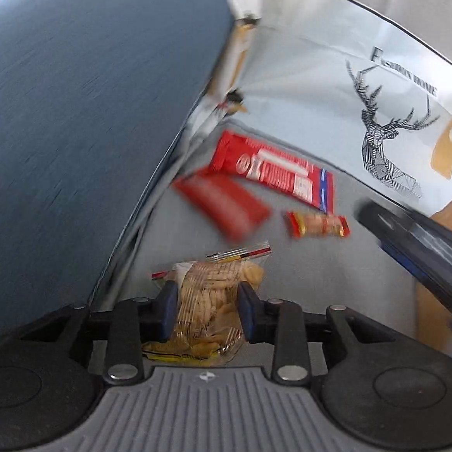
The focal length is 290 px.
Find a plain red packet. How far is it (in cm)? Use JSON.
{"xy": [222, 201], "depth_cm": 25.7}
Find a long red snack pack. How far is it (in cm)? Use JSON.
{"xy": [275, 170], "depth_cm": 29.1}
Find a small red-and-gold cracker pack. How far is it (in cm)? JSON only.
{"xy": [318, 225], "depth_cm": 26.9}
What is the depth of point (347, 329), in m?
0.077
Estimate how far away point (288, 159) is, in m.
0.305
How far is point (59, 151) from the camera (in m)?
0.098
